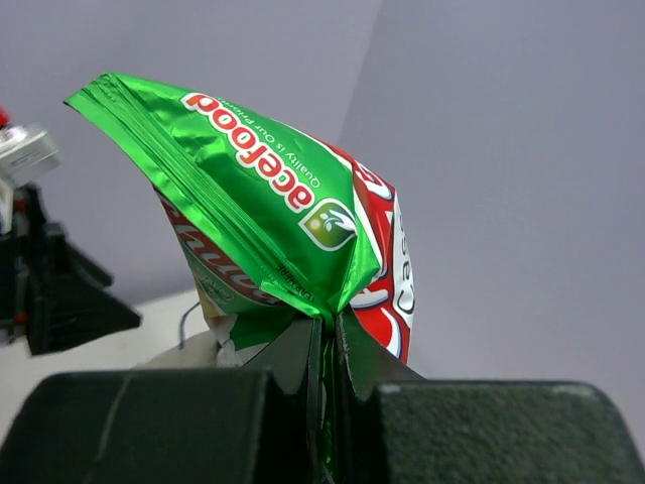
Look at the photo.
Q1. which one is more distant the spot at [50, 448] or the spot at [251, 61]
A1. The spot at [251, 61]

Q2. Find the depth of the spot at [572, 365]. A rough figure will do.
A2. About 614 millimeters

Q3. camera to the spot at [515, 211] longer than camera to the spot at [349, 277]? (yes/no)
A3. Yes

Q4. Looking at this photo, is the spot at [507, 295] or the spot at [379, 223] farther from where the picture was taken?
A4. The spot at [507, 295]

